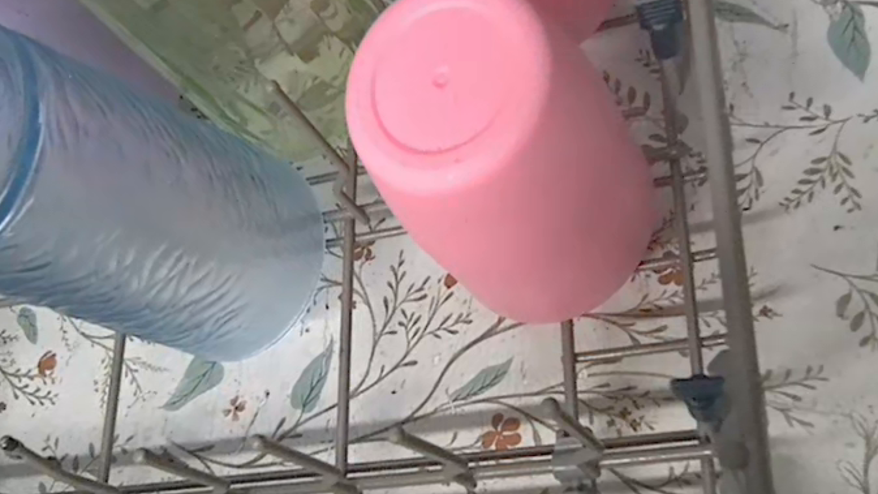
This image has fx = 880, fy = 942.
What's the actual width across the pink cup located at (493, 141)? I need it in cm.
6.5 cm
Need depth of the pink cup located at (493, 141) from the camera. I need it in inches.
8.6 in
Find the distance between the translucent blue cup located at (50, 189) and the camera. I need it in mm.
234 mm
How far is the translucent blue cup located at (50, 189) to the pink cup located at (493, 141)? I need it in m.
0.119 m
